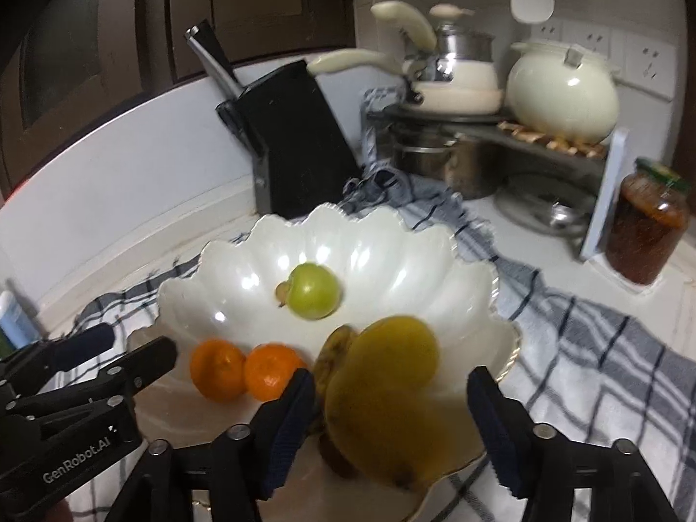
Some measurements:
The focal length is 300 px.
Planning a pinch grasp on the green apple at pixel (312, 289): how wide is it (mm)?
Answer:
48 mm
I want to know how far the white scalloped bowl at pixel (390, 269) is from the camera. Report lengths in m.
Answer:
0.277 m
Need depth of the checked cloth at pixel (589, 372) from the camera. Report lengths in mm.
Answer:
202 mm
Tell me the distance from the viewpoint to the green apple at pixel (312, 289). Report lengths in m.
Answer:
0.237 m
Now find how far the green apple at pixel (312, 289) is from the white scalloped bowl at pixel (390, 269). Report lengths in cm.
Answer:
7.7 cm
